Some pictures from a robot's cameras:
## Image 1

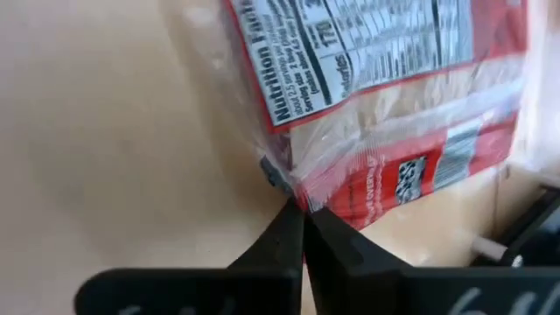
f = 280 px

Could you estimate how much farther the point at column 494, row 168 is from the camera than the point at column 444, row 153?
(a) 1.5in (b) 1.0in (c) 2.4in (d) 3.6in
(c) 2.4in
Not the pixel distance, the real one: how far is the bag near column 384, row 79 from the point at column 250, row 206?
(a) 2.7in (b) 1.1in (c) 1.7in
(a) 2.7in
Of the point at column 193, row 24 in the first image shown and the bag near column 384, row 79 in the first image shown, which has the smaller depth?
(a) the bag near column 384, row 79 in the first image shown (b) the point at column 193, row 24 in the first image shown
(b) the point at column 193, row 24 in the first image shown
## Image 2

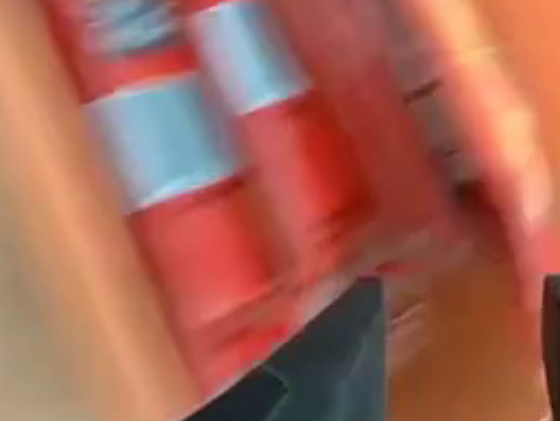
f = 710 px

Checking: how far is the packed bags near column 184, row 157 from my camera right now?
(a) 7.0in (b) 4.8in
(a) 7.0in
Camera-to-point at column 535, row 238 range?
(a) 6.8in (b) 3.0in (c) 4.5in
(a) 6.8in
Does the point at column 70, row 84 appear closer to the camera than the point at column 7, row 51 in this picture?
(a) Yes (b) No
(b) No
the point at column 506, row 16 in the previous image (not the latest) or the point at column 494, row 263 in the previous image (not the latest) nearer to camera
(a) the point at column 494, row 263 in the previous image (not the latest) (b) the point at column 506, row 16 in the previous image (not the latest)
(b) the point at column 506, row 16 in the previous image (not the latest)
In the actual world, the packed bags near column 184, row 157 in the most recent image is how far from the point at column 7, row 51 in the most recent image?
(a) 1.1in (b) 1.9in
(b) 1.9in
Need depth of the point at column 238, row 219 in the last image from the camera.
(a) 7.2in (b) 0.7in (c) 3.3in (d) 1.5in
(a) 7.2in
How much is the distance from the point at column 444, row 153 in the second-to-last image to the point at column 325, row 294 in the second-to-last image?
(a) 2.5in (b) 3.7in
(b) 3.7in
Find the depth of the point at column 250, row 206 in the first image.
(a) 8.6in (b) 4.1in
(b) 4.1in
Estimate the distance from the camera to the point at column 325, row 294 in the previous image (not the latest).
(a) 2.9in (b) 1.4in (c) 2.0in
(a) 2.9in
